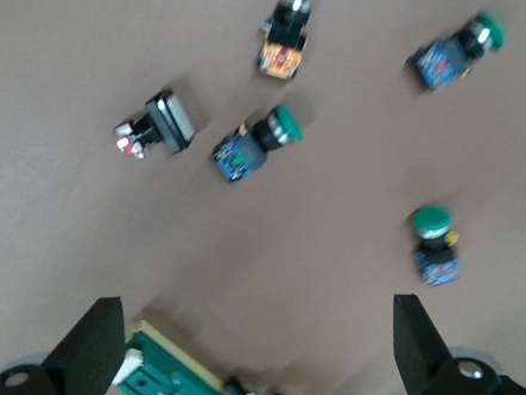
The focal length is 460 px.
lateral gap to the load switch at x=166, y=387 ... 108 millimeters to the left
the load switch at x=166, y=387 up/down offset (gripper frame) ... 220 millimeters down
